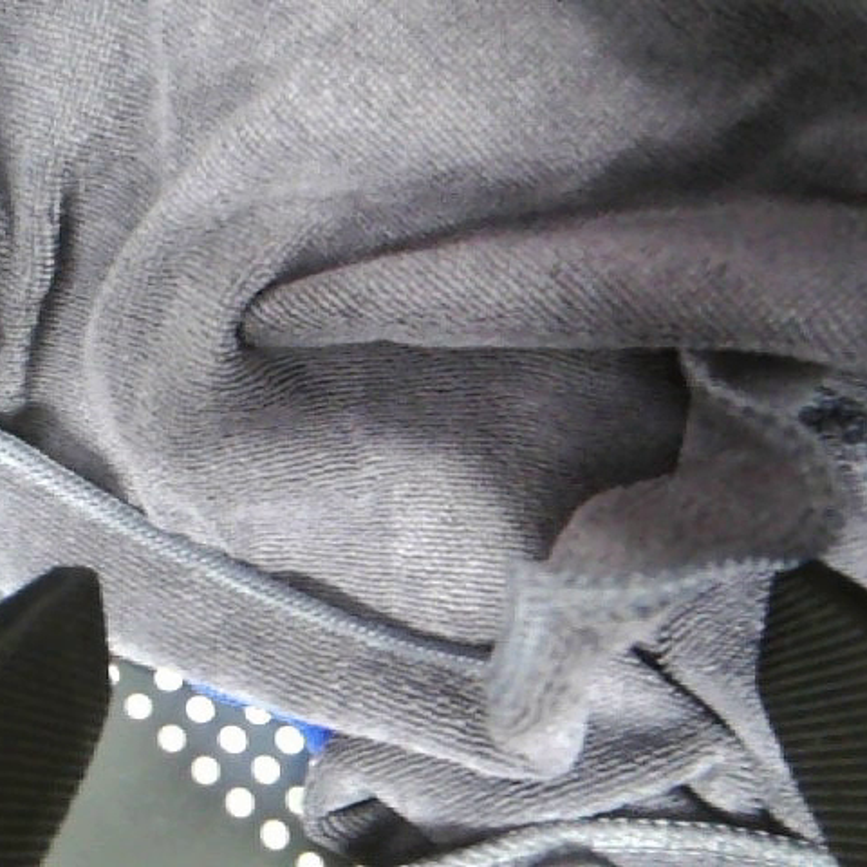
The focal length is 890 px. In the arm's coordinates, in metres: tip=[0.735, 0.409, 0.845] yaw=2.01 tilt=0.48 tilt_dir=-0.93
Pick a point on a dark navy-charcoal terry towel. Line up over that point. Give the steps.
Dark navy-charcoal terry towel: at (403, 233)
Where the gripper would land: (571, 442)
Gap right in the image ≈ -0.029 m
Gap up in the image ≈ 0.039 m
Image right, in the arm's axes = (cos(yaw), sin(yaw)) = (cos(2.01), sin(2.01)) = (-0.425, 0.905)
Image up, in the arm's axes = (-sin(yaw), cos(yaw)) = (-0.905, -0.425)
Move = gap right × image right + gap up × image up = -0.029 × (-0.425, 0.905) + 0.039 × (-0.905, -0.425) = (-0.023, -0.043) m
New position = tip + move = (0.735, 0.409) + (-0.023, -0.043) = (0.712, 0.366) m
Length of the move = √((-0.023)² + (-0.043)²) = 0.049 m
Lined up to begin with (within 0.02 m)? 0.049 ≥ 0.02, so no
